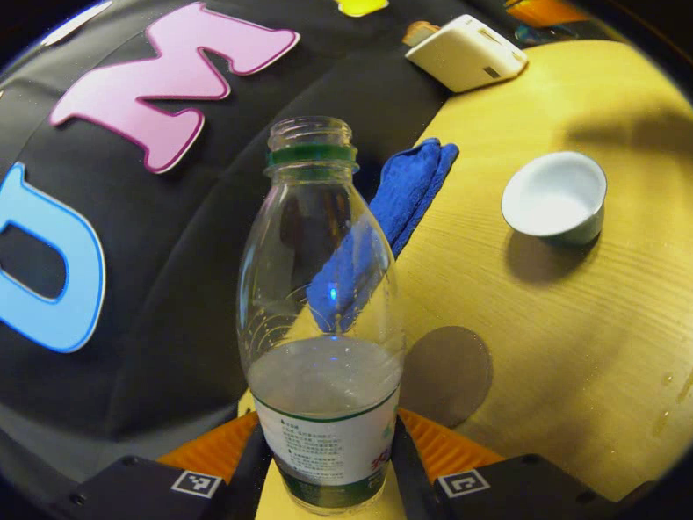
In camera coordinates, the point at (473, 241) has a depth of 267 millimetres.
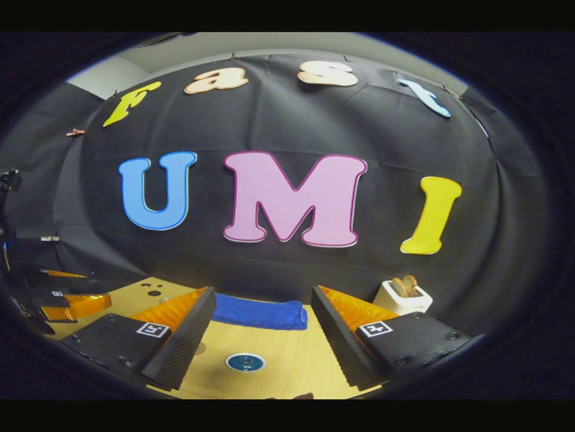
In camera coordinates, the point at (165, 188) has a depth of 465 millimetres.
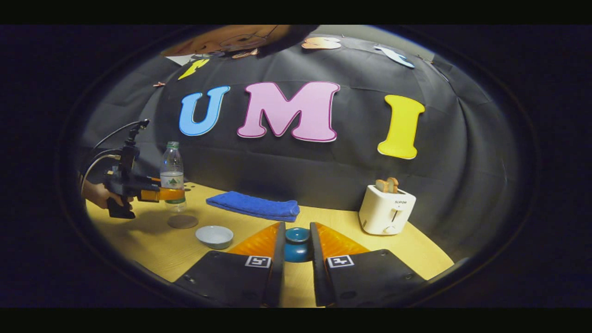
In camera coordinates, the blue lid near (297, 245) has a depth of 112 millimetres.
